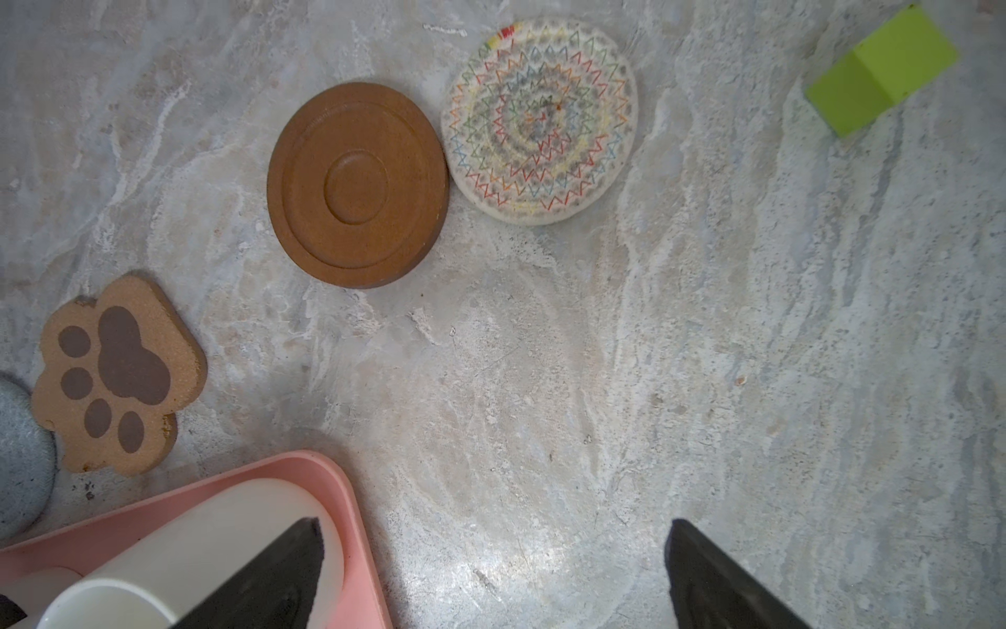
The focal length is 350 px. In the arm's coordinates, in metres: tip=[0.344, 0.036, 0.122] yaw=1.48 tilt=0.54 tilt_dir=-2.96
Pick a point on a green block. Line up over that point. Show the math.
Green block: at (881, 72)
Going straight down, the gripper lands at: (510, 443)
Offset right in the picture ≈ 0.162 m
Offset up in the picture ≈ 0.160 m
Picture right, in the arm's axes = (cos(yaw), sin(yaw)) = (cos(1.48), sin(1.48)) = (0.091, 0.996)
Picture up, in the arm's axes = (-sin(yaw), cos(yaw)) = (-0.996, 0.091)
Move = offset right * picture right + offset up * picture up = 0.162 * (0.091, 0.996) + 0.160 * (-0.996, 0.091) = (-0.145, 0.176) m
New position = tip + move = (0.344, 0.036) + (-0.145, 0.176) = (0.199, 0.212) m
Length of the move = sqrt((-0.145)^2 + 0.176^2) = 0.228 m
Lined up to begin with (within 0.02 m)? 0.228 >= 0.02, so no
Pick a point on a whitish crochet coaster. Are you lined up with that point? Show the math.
Whitish crochet coaster: at (538, 119)
Going straight down, the gripper lands at: (510, 443)
Offset right in the picture ≈ 0.017 m
Offset up in the picture ≈ 0.171 m
Picture right, in the arm's axes = (cos(yaw), sin(yaw)) = (cos(1.48), sin(1.48)) = (0.091, 0.996)
Picture up, in the arm's axes = (-sin(yaw), cos(yaw)) = (-0.996, 0.091)
Move = offset right * picture right + offset up * picture up = 0.017 * (0.091, 0.996) + 0.171 * (-0.996, 0.091) = (-0.169, 0.032) m
New position = tip + move = (0.344, 0.036) + (-0.169, 0.032) = (0.175, 0.068) m
Length of the move = sqrt((-0.169)^2 + 0.032^2) = 0.172 m
Lined up (within 0.02 m)? 0.172 >= 0.02, so no
